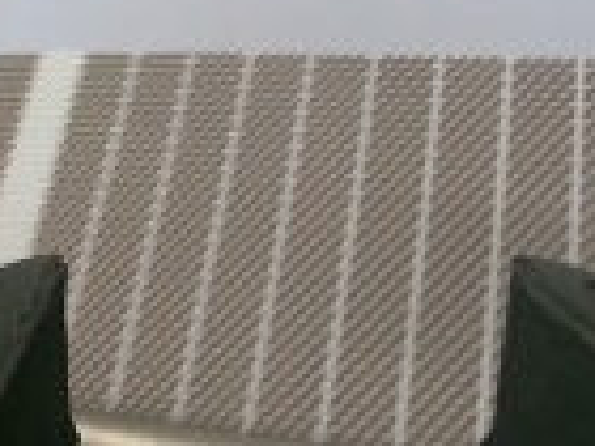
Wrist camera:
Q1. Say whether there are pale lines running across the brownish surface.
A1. yes

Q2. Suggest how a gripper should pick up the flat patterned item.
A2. pinch it by an edge

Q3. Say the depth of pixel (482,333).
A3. 16.2 centimetres

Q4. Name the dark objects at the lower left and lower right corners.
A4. gripper fingers

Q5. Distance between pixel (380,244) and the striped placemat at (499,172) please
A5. 2.6 centimetres

